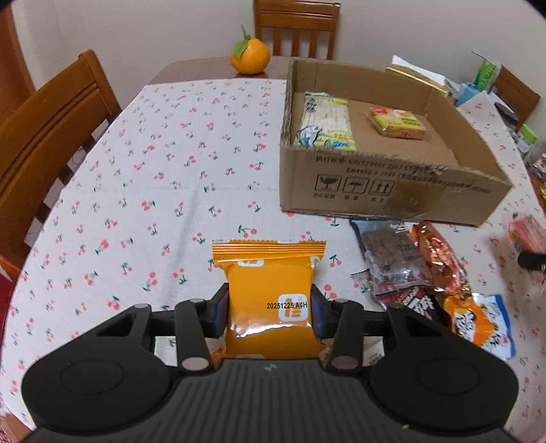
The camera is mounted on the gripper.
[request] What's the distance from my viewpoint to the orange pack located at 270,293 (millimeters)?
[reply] 137
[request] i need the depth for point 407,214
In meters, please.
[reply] 0.227
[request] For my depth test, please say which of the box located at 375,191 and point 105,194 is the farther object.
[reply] point 105,194
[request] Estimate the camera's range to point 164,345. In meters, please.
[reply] 0.168
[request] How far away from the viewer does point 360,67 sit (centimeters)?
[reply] 32.1
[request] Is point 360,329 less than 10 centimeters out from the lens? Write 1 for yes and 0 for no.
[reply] 1
